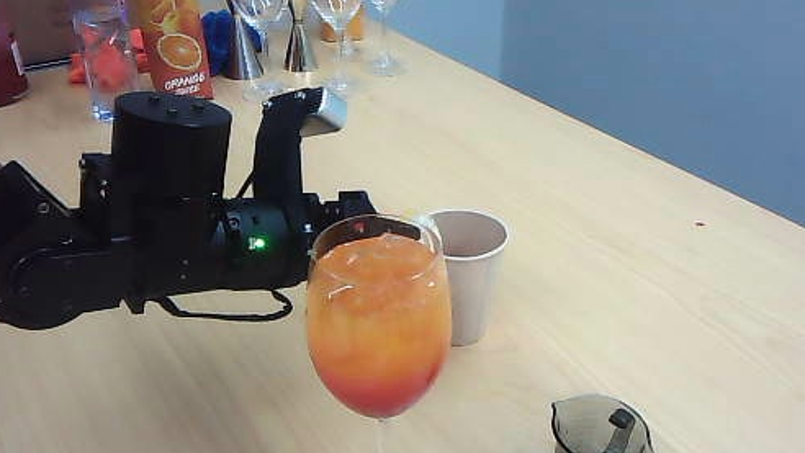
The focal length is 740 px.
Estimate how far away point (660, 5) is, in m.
1.902
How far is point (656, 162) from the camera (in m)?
0.896
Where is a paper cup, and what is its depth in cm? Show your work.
Position in the image: (475, 236)
Opposite edges: (466, 210), (485, 319)
Size in the image = √((485 - 466)² + (319 - 210)²) = 111 px
Real size ≈ 9.1 cm
Distance = focal length × real size / size in the image = 740 × 9.1 / 111 = 60.7 cm
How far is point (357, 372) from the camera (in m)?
0.365
